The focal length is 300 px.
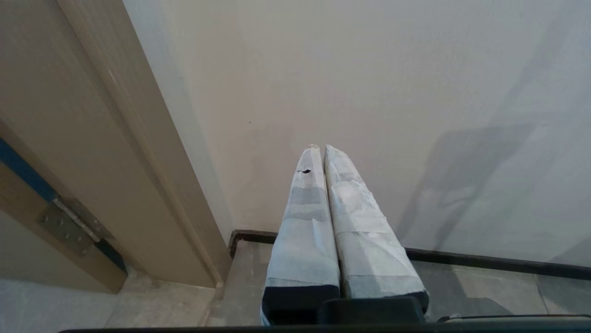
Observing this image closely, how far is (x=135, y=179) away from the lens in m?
0.48

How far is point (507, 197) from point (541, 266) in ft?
1.09

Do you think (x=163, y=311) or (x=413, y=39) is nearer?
(x=413, y=39)

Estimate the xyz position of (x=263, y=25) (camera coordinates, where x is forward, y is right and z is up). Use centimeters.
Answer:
(43.2, -4.7, 21.2)

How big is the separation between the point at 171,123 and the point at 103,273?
502mm

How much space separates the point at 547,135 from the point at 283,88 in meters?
0.45

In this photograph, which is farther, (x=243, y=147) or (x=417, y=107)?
(x=243, y=147)

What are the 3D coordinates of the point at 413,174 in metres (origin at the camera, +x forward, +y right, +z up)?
(0.610, 0.238, -0.005)

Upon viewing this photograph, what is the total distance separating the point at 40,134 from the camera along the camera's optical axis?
43.9cm

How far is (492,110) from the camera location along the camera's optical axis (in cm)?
47.7

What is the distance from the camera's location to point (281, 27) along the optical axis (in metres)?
0.43

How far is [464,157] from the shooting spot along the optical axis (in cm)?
55.7

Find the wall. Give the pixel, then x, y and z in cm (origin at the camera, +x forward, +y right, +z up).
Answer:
(369, 69), at (45.7, 11.2, 15.6)

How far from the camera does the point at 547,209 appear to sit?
627 millimetres

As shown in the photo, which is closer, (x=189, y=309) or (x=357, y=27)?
(x=357, y=27)

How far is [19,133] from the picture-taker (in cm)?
44.8

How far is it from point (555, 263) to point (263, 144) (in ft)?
2.66

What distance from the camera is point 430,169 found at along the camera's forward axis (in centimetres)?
59.2
